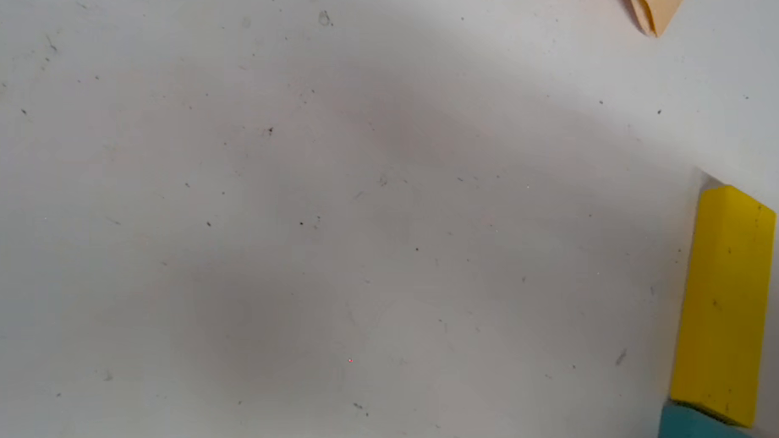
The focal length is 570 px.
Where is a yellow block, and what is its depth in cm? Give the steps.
Pixel: (728, 275)
Opposite edges: (711, 413), (736, 189)
Span in the image = sqrt((736 - 711)**2 + (413 - 189)**2) = 225 px
Real span ~ 9.1 cm
Distance from the camera = focal length * real span / span in the image = 570 * 9.1 / 225 = 23.1 cm
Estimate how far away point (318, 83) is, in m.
0.204
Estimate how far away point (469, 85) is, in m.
0.226
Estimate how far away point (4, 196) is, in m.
0.164
